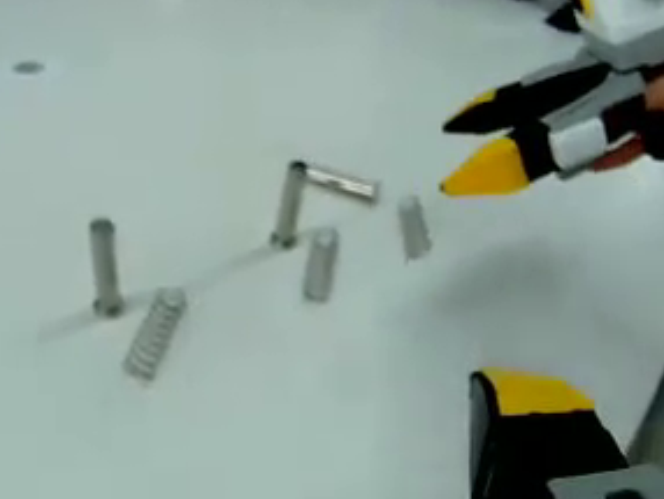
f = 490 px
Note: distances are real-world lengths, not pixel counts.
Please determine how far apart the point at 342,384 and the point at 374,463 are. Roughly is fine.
5 centimeters.
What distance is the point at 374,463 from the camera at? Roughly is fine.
21 centimeters.
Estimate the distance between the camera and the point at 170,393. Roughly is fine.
22 centimeters.
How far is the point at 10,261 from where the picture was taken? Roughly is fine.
24 centimeters.
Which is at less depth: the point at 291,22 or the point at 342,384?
The point at 342,384.
